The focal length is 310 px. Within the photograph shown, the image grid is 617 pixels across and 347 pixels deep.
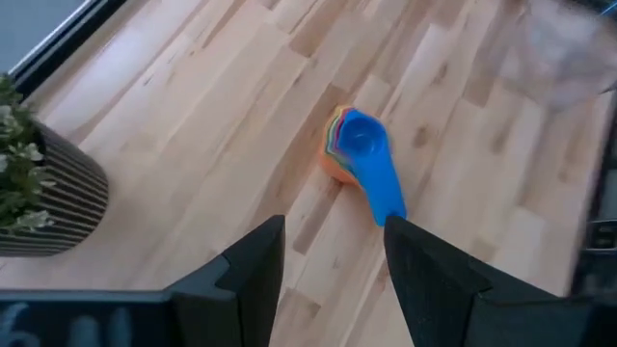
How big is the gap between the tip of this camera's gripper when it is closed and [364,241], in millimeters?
296

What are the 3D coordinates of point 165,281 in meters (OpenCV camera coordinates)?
(-0.165, 0.120, 0.353)

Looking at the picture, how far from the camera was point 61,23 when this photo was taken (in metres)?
0.424

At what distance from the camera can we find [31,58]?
398 millimetres

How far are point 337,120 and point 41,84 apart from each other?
38.8 cm

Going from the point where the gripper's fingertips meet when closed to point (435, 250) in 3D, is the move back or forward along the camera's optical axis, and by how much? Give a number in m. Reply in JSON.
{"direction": "back", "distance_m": 0.031}

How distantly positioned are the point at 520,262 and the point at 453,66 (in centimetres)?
30.2

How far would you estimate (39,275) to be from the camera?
340 millimetres

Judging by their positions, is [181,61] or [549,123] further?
[549,123]

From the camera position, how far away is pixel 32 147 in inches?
8.79

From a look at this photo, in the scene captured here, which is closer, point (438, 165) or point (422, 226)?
point (422, 226)

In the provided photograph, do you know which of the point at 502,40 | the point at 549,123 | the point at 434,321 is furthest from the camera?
the point at 502,40

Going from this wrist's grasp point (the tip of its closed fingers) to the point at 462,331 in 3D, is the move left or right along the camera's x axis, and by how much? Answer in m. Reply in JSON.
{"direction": "right", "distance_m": 0.021}

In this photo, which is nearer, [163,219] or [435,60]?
[163,219]

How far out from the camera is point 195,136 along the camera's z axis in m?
0.407

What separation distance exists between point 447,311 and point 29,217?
284mm

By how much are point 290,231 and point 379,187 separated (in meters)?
0.122

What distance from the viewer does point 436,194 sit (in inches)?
16.62

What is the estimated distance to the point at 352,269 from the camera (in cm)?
38.1

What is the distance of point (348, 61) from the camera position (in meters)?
0.470

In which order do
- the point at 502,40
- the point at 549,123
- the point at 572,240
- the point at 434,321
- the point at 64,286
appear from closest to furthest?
the point at 434,321 → the point at 64,286 → the point at 572,240 → the point at 549,123 → the point at 502,40

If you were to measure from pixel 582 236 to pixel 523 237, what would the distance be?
0.275 feet

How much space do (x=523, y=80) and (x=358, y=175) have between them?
36.1 cm

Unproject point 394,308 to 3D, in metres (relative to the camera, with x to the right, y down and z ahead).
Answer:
(0.101, 0.159, 0.372)

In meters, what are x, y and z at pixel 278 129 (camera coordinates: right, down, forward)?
(-0.044, -0.063, 0.424)

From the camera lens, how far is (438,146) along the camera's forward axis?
1.458 ft

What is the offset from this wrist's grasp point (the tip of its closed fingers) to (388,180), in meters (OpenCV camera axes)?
(0.076, -0.014, 0.238)
